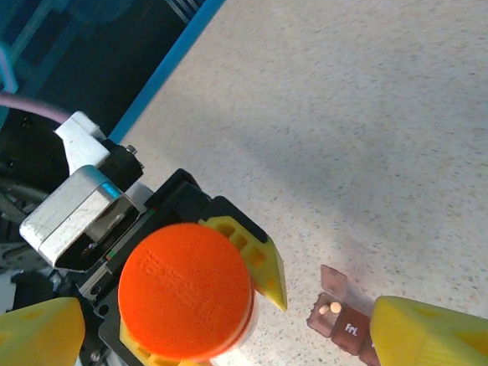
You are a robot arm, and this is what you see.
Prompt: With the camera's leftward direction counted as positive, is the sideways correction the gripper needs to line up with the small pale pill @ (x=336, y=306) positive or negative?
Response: negative

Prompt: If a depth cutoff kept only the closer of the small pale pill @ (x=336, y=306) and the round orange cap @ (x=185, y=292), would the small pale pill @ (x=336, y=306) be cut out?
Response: yes

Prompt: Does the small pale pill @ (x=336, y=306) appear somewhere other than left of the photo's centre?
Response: yes

